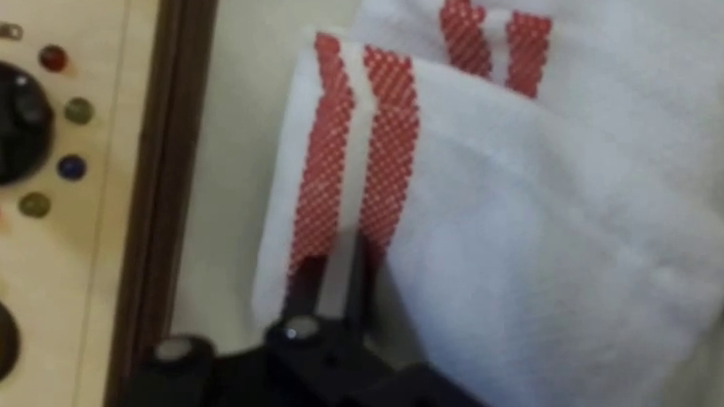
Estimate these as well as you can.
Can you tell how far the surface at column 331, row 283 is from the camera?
Looks like 0.130 metres.
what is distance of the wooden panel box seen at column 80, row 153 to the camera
About 0.162 metres from the camera.
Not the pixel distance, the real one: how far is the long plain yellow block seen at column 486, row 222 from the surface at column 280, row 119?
I can't tell, because I don't see any long plain yellow block.
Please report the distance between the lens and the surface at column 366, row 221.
Its depth is about 0.143 metres.
